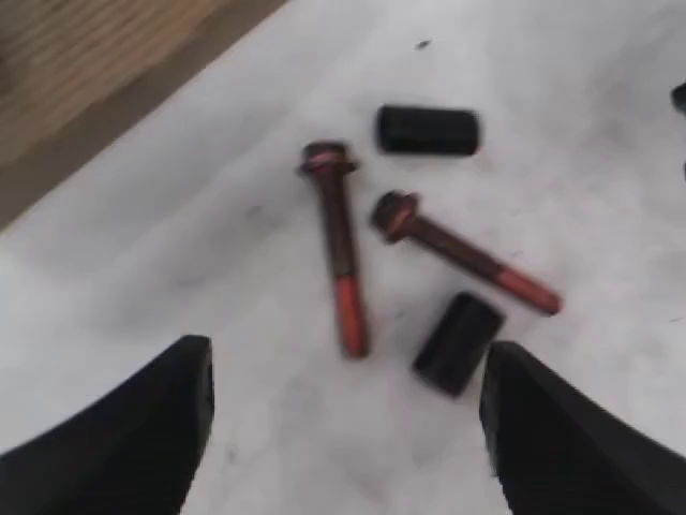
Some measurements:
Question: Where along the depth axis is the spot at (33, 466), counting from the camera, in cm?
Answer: 6.7 centimetres.

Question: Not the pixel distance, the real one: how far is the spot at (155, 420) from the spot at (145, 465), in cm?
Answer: 0.7 centimetres.

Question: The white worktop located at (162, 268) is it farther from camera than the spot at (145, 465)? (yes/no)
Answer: Yes.

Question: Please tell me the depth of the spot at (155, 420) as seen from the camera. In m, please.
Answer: 0.089 metres.

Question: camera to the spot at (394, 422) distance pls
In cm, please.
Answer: 17.8 centimetres.

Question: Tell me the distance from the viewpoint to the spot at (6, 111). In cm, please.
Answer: 16.6 centimetres.

